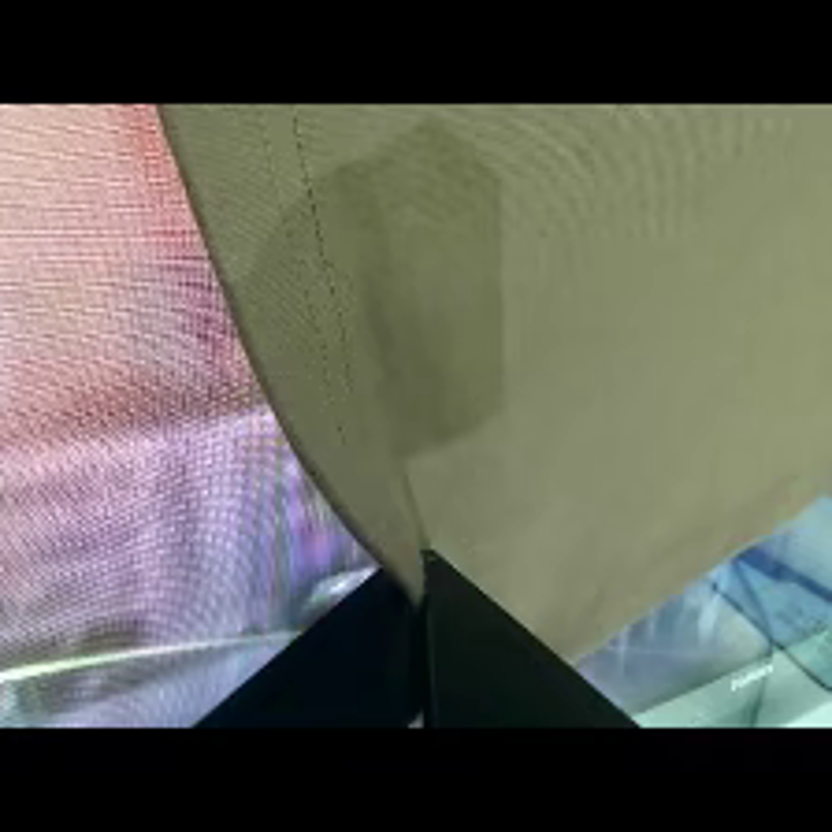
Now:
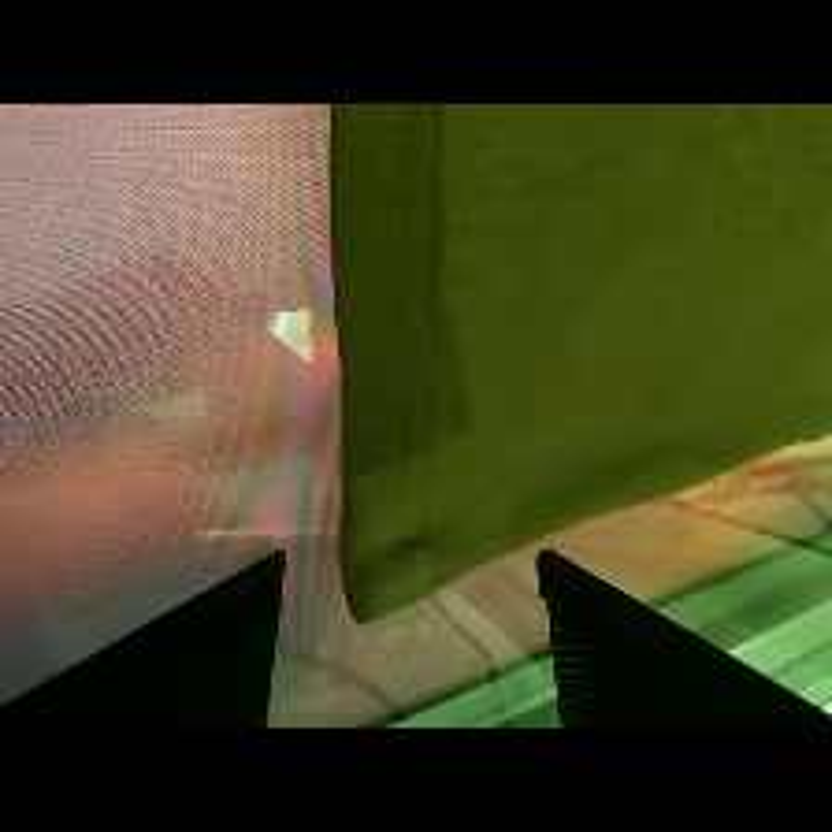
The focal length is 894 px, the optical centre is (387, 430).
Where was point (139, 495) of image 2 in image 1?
out of view
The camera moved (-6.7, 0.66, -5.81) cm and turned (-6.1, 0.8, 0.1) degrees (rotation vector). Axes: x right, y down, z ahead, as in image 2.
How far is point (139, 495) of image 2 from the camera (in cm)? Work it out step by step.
In image 1: out of view, so can't triangulate
Estimated depth ≈ 16.1 cm
